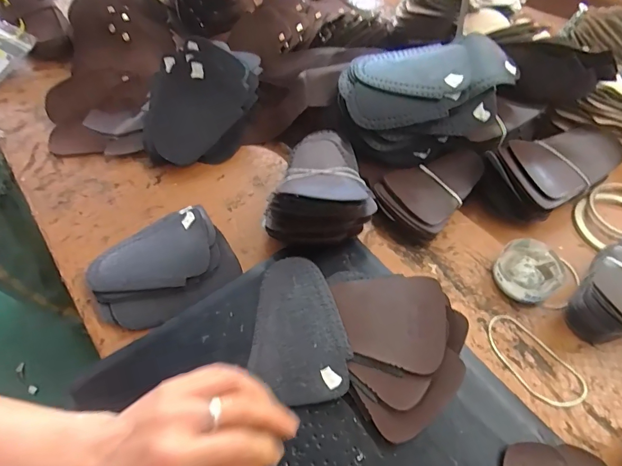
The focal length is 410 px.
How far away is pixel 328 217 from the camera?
0.41 metres

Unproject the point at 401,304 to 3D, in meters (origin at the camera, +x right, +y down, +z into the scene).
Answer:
(0.084, 0.066, 0.380)

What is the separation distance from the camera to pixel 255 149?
21.68 inches

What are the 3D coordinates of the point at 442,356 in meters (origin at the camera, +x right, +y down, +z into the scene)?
(0.114, 0.106, 0.352)

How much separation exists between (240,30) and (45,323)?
1.18m

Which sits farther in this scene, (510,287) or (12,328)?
(12,328)

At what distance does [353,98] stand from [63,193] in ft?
1.24

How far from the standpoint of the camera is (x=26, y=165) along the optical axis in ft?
1.76

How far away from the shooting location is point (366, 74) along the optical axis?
0.50 m

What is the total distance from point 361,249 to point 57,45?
600 mm

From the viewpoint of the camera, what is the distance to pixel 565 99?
0.52 metres

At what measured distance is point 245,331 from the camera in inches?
15.40

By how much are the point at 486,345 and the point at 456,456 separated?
117mm

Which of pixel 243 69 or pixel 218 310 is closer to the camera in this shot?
pixel 218 310

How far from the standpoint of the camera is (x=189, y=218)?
46.1 cm

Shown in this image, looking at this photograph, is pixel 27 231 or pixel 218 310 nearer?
pixel 218 310

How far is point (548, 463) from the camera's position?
32.8 centimetres

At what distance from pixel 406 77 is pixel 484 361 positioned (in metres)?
0.32

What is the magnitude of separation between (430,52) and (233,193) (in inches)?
11.69

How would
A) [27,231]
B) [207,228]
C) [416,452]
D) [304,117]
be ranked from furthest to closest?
[27,231]
[304,117]
[207,228]
[416,452]

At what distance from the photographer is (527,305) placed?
0.43m

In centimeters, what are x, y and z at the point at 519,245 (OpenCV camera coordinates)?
(23.1, 1.4, 45.4)

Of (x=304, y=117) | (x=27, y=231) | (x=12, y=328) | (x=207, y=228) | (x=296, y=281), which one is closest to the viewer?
(x=296, y=281)
